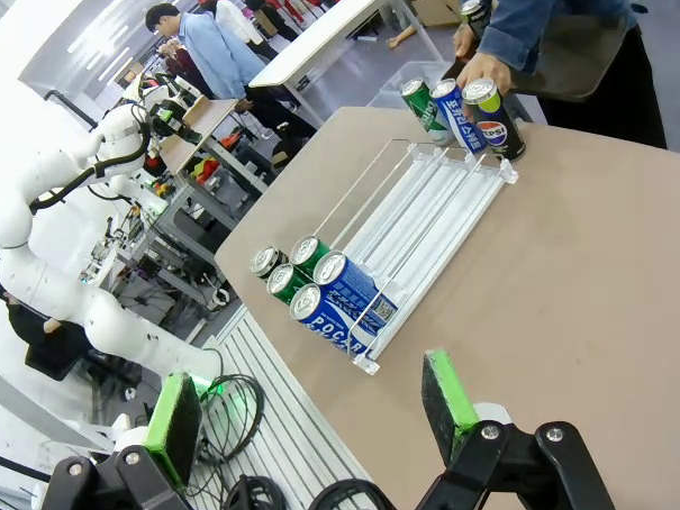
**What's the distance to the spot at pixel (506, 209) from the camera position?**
578 mm

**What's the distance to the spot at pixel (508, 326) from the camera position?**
475 mm

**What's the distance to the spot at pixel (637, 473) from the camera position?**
278 mm

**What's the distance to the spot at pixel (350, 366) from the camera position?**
600 mm

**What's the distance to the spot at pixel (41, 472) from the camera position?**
482 mm

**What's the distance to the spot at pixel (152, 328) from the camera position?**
933 mm

